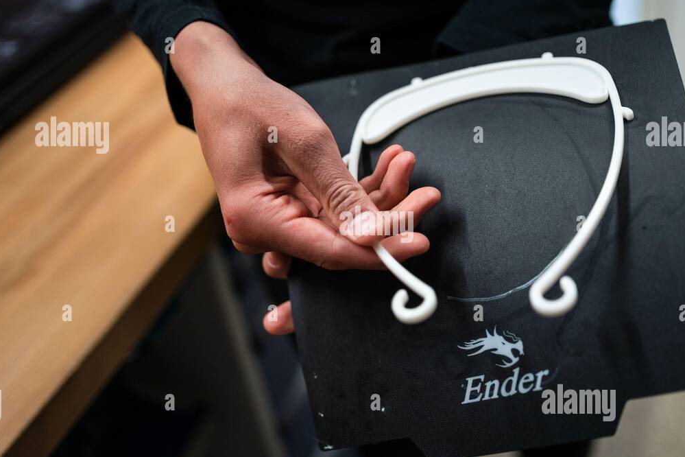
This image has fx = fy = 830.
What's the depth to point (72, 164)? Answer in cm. I'd say 66.0 cm.
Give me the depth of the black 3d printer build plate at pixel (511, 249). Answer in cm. Roughly 43.3 cm.
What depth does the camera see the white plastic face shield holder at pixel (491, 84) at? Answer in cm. It's 47.8 cm away.
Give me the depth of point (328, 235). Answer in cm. I'd estimate 43.0 cm.
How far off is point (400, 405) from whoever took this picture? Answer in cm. I'd say 43.4 cm.
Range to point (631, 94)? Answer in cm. Roughly 44.5 cm.
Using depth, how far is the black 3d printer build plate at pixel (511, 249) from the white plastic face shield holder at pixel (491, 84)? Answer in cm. 10.6 cm
